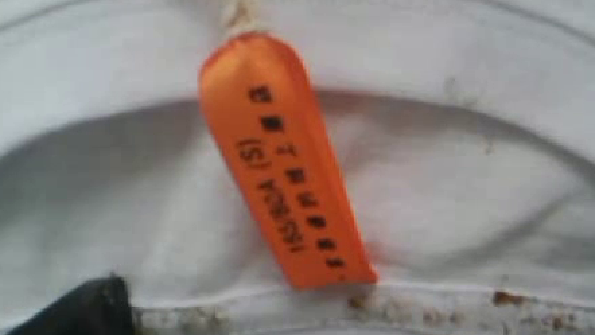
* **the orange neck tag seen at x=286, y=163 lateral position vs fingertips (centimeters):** left: 1.3
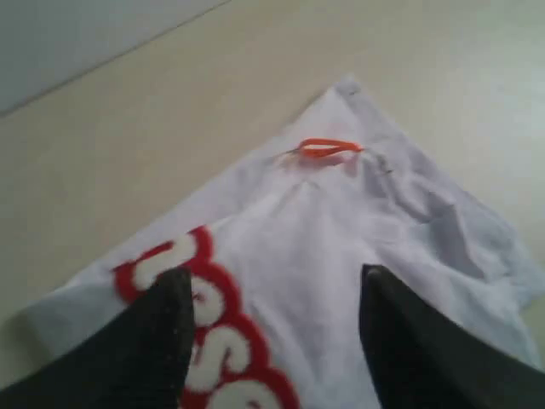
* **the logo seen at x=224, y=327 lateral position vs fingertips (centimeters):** left: 3.4
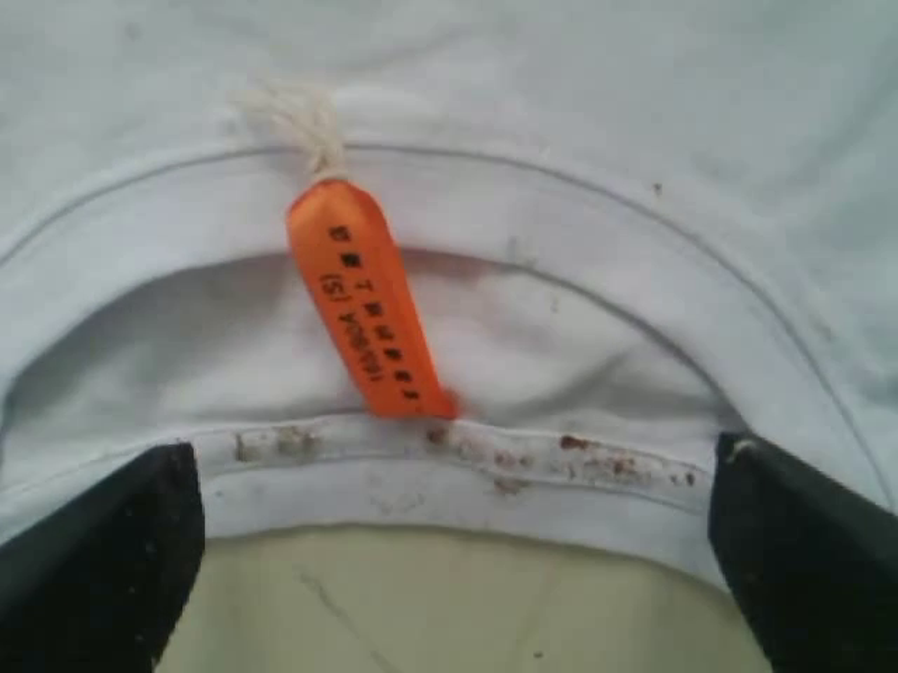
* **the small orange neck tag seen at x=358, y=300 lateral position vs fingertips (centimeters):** left: 1.7
